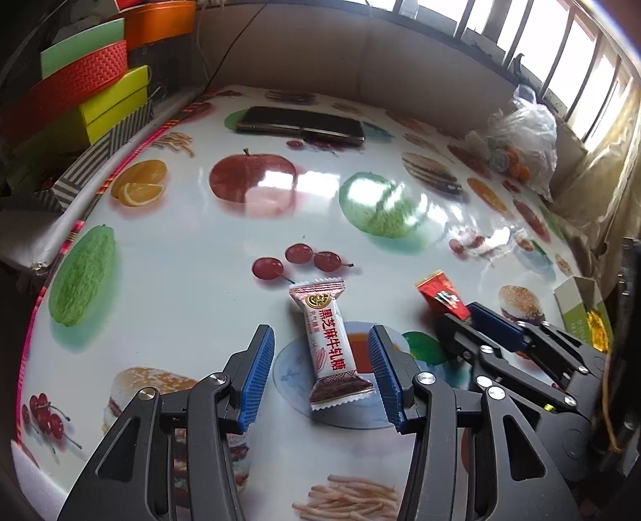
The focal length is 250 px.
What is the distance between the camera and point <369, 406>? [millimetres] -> 124 millimetres
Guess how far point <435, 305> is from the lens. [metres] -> 0.158 metres
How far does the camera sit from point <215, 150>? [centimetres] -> 22.9 centimetres
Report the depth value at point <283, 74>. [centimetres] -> 37.0 centimetres
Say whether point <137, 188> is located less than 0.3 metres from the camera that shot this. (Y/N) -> Y
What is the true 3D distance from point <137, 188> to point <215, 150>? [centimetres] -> 9.4 centimetres
